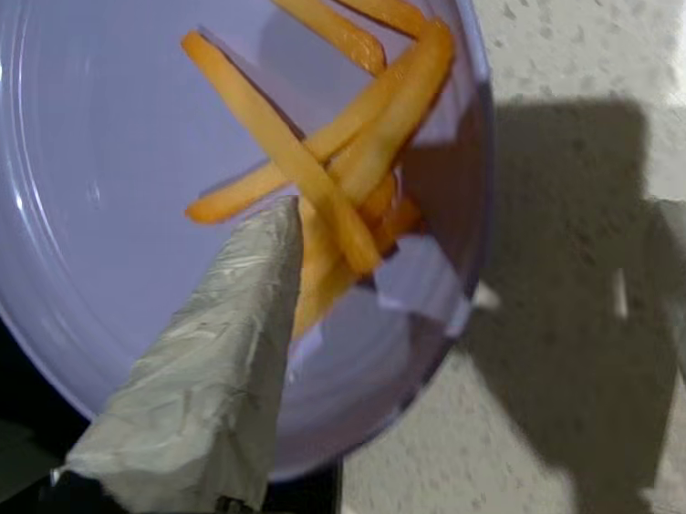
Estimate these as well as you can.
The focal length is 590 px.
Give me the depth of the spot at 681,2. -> 0.132 metres from the camera.
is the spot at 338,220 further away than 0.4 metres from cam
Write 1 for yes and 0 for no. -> 0
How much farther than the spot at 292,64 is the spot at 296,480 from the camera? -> Approximately 0.047 metres.
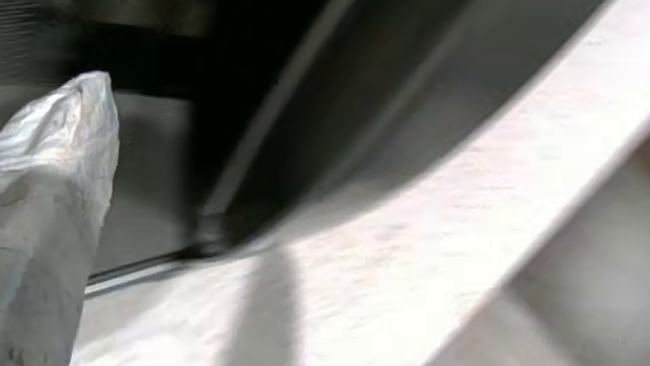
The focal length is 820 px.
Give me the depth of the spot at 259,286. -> 0.285 metres from the camera.
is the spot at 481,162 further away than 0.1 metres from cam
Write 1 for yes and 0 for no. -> 1
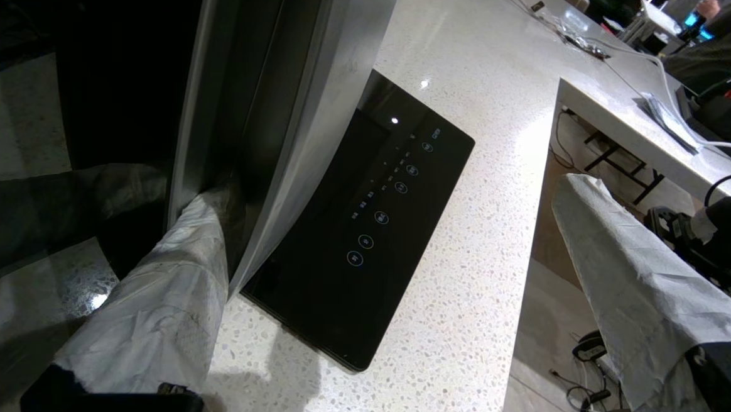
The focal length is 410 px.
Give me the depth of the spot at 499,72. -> 0.657 metres from the camera.
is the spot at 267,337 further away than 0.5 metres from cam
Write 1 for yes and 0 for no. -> 0
